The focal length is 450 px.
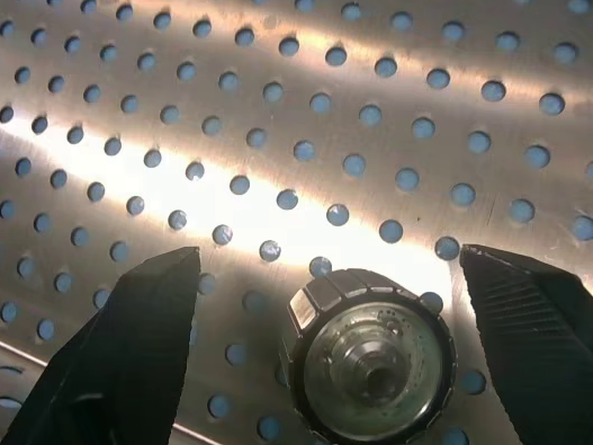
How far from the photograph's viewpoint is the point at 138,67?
149mm

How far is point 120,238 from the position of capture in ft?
0.45

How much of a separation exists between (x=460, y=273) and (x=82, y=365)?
0.326 ft

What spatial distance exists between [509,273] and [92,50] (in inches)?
5.84

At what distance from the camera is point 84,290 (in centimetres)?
13.7

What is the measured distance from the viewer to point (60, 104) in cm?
15.0

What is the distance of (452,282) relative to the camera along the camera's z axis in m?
0.13

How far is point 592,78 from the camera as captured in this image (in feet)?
0.43

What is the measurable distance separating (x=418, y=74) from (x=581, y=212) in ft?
0.20

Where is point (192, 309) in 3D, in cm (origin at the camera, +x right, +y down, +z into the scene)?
(-2.2, 1.8, 9.4)

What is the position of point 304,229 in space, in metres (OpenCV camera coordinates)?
(0.002, 0.002, 0.132)

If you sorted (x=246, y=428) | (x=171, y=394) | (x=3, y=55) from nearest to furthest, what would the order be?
(x=171, y=394)
(x=246, y=428)
(x=3, y=55)

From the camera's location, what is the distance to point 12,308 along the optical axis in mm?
139

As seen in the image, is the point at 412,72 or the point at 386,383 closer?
the point at 386,383

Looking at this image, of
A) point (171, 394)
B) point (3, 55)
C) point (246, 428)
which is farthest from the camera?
point (3, 55)

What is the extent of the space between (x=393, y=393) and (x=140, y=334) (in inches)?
2.10

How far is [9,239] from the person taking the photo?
14.3 centimetres

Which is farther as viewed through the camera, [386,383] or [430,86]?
[430,86]

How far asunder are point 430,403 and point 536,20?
11.6 centimetres

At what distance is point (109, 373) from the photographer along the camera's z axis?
6.1 centimetres

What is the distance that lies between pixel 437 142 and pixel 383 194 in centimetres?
2.2

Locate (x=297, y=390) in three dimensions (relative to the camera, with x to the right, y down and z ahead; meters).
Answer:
(0.000, 0.036, 0.096)

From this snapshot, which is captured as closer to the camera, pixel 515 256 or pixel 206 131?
pixel 515 256
